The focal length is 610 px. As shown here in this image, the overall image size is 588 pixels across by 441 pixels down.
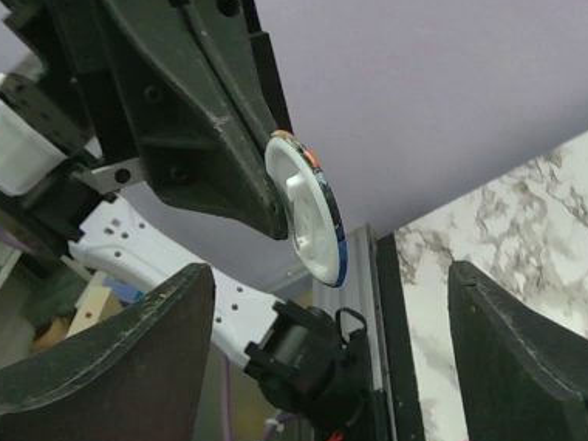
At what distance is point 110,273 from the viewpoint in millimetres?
576

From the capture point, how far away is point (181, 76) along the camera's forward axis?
192 mm

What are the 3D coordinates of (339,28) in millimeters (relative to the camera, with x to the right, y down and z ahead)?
(53, -223, 695)

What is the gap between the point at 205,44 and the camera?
19.7cm

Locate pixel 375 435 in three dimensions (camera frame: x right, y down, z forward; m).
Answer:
(0.079, 0.208, 0.592)

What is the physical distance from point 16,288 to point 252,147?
2942mm

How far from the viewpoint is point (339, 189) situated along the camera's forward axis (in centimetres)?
82.8

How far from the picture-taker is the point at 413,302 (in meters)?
0.699

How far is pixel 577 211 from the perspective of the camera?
638 mm

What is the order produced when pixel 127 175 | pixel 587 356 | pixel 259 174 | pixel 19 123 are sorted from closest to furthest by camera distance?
pixel 587 356
pixel 259 174
pixel 127 175
pixel 19 123

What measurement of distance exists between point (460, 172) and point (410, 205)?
0.272 ft

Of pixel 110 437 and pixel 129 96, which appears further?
pixel 129 96

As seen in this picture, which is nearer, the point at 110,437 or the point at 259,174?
the point at 110,437

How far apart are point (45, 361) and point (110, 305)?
2.252 meters

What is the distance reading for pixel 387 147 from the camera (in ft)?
2.577

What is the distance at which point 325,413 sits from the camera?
0.605 m

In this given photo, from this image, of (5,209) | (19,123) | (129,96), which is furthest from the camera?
(5,209)

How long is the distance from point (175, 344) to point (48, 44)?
253 mm

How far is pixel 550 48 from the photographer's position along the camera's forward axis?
2.279 feet

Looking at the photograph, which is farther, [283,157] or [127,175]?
[127,175]

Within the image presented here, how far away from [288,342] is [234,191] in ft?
1.271

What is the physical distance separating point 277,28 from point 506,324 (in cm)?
64.9

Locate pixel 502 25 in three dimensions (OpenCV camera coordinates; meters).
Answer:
(0.243, -0.228, 0.682)
